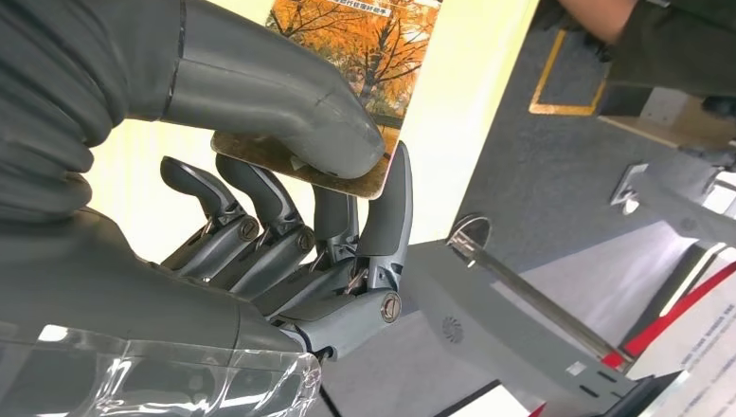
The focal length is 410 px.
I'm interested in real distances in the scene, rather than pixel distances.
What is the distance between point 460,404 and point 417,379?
0.851 m

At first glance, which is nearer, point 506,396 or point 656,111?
point 656,111

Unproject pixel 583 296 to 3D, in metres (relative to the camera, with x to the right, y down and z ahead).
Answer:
(2.078, 0.848, 3.895)

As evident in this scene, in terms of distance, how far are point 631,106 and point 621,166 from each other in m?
0.538

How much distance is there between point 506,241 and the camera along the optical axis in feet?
8.264

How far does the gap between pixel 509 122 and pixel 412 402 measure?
6.218 ft

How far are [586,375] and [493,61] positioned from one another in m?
0.981

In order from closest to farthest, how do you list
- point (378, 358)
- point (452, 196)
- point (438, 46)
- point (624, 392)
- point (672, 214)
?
point (438, 46)
point (452, 196)
point (624, 392)
point (378, 358)
point (672, 214)

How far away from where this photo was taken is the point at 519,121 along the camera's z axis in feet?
6.498

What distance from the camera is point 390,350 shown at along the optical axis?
7.137 feet

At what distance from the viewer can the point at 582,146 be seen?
2.438m

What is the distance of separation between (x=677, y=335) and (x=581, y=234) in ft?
12.647

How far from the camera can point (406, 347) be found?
2265mm

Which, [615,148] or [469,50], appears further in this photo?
[615,148]

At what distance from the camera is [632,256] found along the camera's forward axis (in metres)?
4.176

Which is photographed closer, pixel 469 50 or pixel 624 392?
pixel 469 50

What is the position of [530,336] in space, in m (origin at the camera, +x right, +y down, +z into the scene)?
(0.484, 0.382, 1.198)

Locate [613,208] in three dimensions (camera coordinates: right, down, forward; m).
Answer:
(1.947, 0.005, 3.215)

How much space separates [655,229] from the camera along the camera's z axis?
4.173 meters

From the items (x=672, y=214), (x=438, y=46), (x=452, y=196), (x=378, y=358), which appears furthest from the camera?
(x=672, y=214)

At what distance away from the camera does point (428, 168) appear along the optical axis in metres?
0.501

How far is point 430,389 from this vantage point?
2.733 meters

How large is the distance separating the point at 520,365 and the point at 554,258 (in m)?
2.155
